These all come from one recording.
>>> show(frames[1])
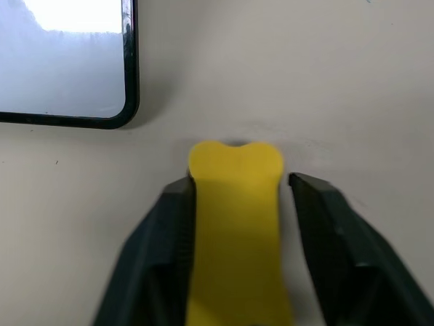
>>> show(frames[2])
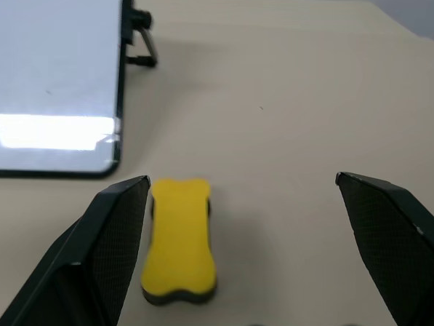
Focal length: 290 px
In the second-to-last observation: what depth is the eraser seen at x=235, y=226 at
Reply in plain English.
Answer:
9.5 centimetres.
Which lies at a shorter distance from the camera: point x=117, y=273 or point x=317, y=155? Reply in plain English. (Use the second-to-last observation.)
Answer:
Point x=117, y=273 is closest.
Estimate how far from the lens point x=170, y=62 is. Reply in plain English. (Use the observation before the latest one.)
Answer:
Maybe 10.4 centimetres.
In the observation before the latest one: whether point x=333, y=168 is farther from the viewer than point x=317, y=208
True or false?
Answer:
true
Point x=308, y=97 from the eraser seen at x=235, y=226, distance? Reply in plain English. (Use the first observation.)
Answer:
Approximately 5.6 centimetres.
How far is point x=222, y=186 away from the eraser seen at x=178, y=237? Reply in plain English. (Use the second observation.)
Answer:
5.7 centimetres or so.
